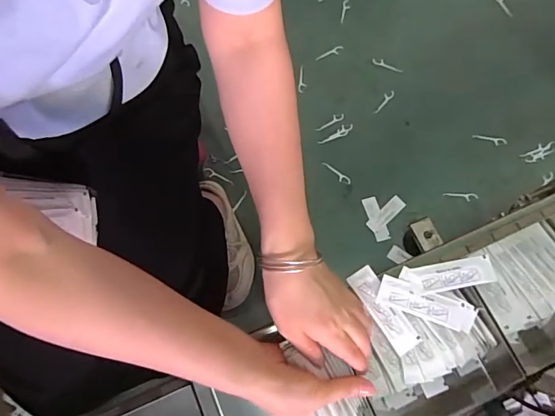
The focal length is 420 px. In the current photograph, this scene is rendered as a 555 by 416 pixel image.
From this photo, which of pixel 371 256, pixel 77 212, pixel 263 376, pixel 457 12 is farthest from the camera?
pixel 457 12

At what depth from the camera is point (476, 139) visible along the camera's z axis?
927mm

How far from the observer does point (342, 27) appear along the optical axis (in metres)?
1.037

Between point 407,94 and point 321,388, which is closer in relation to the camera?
point 321,388

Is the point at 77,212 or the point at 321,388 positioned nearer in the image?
the point at 321,388

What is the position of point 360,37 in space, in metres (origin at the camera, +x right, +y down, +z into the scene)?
(0.202, -0.418, 1.031)

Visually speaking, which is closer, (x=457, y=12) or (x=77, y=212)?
(x=77, y=212)

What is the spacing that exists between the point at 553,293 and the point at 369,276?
0.713ft

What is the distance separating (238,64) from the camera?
37.8 centimetres

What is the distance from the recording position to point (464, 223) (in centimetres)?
86.6

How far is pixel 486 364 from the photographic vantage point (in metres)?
0.499

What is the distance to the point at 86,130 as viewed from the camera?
43.6 centimetres

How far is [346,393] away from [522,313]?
0.232 meters

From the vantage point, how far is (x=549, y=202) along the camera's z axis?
57.1cm

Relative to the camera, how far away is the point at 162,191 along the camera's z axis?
0.484m

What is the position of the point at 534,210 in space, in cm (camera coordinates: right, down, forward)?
(34.6, 0.3, 56.6)

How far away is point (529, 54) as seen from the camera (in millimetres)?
1014

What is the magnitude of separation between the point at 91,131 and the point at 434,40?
88.9 centimetres

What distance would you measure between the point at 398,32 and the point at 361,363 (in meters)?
0.895

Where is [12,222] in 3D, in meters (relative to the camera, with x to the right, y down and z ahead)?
(-0.172, 0.009, 0.273)

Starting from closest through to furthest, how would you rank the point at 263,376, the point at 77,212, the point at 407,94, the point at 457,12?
the point at 263,376, the point at 77,212, the point at 407,94, the point at 457,12

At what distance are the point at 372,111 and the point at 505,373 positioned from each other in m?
0.623

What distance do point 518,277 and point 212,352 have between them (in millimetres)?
366
